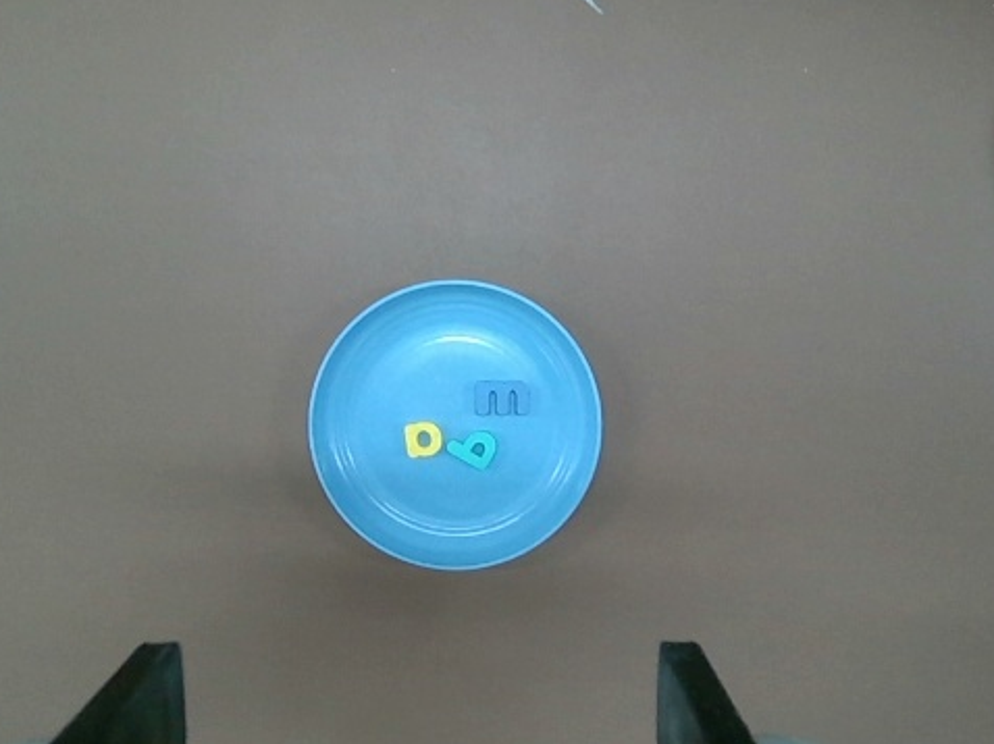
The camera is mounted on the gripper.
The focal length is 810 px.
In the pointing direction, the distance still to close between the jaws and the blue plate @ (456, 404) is 15.7 in.
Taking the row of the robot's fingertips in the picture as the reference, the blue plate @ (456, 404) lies above it.
